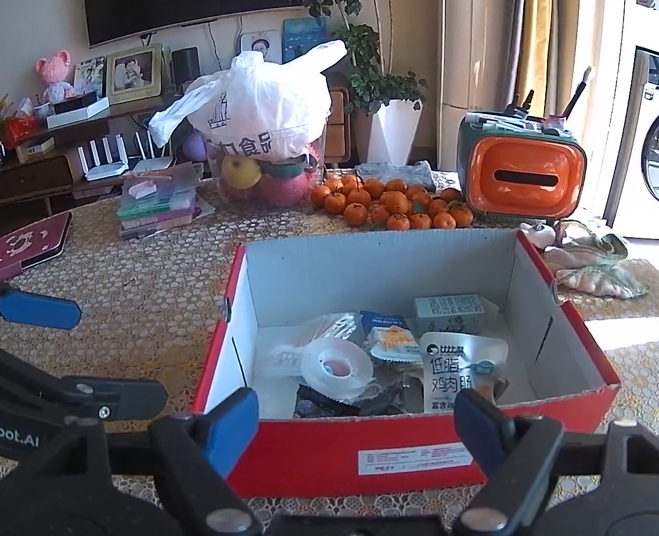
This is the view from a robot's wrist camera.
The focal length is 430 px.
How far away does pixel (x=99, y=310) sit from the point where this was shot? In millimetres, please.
515 millimetres.
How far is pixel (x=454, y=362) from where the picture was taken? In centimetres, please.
31.7 centimetres.
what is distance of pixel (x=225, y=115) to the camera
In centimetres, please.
59.4 centimetres.
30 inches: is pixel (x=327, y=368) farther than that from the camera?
Nope.
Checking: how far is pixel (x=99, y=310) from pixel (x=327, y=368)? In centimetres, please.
34.1 centimetres.
